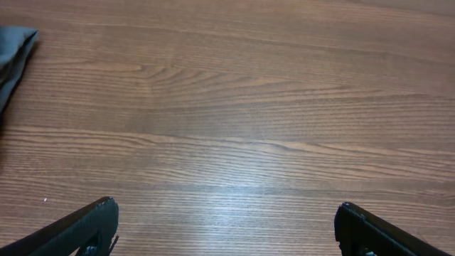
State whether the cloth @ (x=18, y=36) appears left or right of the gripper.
left
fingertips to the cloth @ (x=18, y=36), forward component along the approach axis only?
269 millimeters
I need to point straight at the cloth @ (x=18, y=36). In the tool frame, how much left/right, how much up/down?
left: 291 millimeters, then up: 47 millimeters
